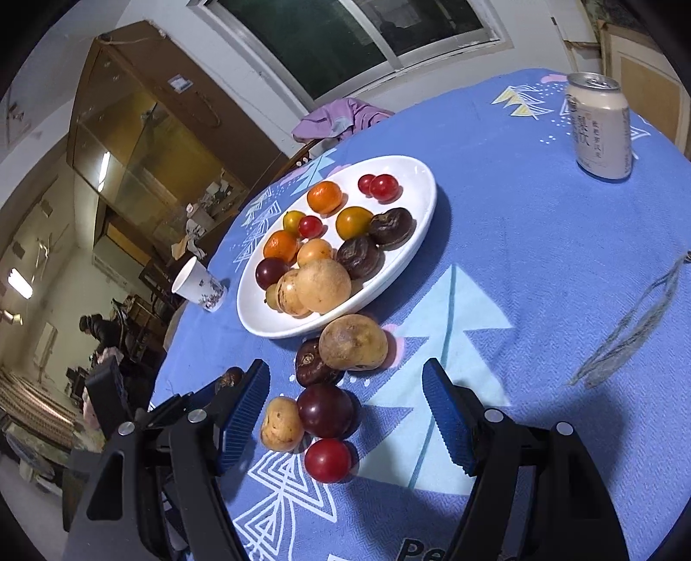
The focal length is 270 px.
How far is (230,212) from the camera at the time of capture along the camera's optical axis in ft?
3.808

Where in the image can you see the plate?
(426, 202)

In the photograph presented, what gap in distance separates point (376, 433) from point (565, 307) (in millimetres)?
149

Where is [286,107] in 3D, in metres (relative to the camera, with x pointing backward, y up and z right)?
(-1.152, 1.009, -0.325)

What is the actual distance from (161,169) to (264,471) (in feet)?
5.655

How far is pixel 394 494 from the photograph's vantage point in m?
0.126

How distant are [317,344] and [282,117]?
1.465 metres

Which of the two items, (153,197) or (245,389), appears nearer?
(245,389)

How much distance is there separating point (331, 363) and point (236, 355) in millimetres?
192

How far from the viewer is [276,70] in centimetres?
104.2

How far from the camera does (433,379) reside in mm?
106

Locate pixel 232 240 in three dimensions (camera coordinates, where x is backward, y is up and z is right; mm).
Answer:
(-592, 130, -275)

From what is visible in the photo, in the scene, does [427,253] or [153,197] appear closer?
[427,253]

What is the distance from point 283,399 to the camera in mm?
184

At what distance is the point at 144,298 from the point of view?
12.083 feet

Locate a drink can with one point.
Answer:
[597, 125]

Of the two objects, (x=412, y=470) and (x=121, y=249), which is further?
(x=121, y=249)

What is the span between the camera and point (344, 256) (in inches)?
9.18

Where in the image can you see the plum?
[326, 410]

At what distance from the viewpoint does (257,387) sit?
9.9 centimetres
